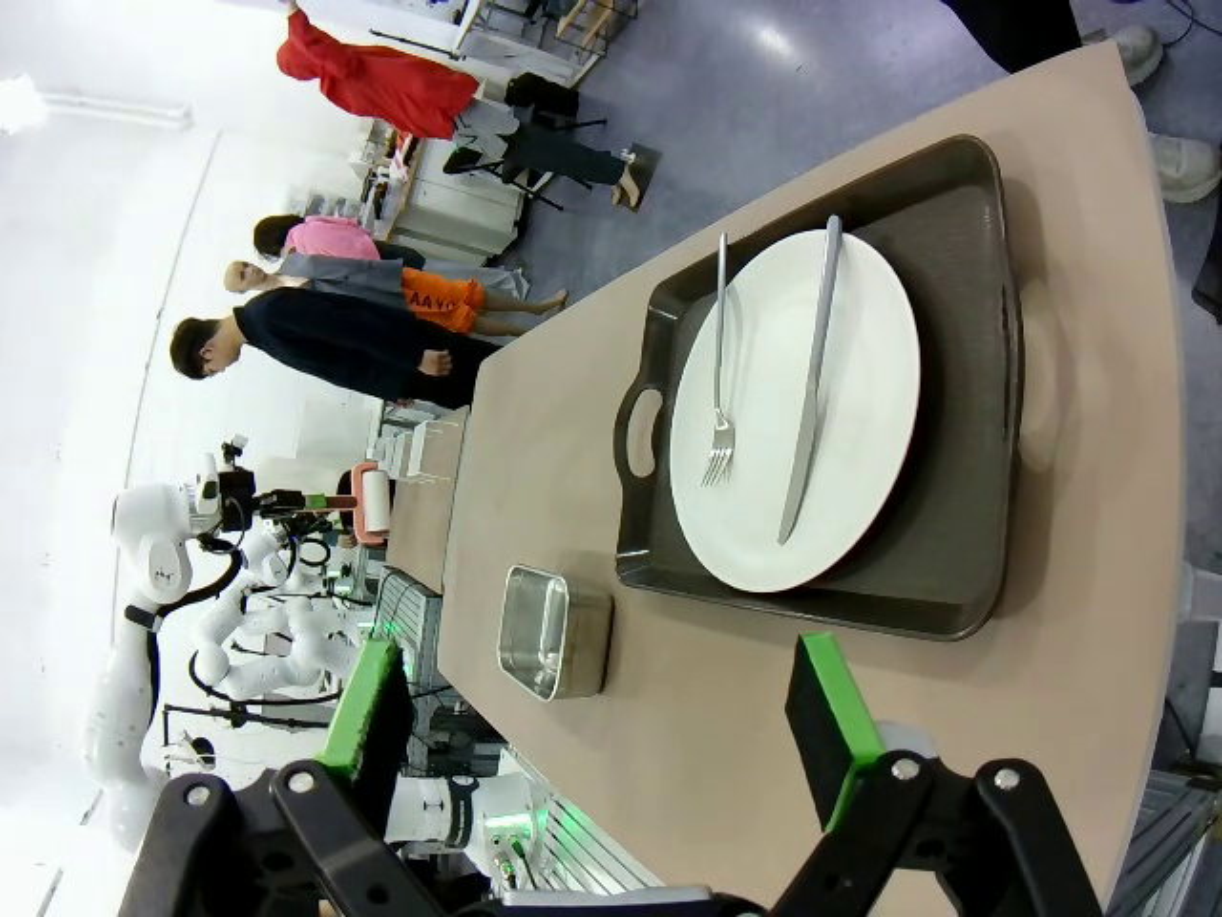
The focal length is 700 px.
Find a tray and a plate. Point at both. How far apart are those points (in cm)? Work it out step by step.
Tray: pixel (957, 381), depth ~ 36.0 cm
Plate: pixel (841, 438), depth ~ 42.6 cm
Offset in the image plane ~ 5.9 cm
Depth offset = 42.6 - 36.0 = 6.6 cm
Distance = sqrt(offset in the image plane**2 + depth offset**2) = sqrt(5.9**2 + 6.6**2) = 8.9 cm
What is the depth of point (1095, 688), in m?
0.26
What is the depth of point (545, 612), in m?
0.80
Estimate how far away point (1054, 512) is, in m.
0.30
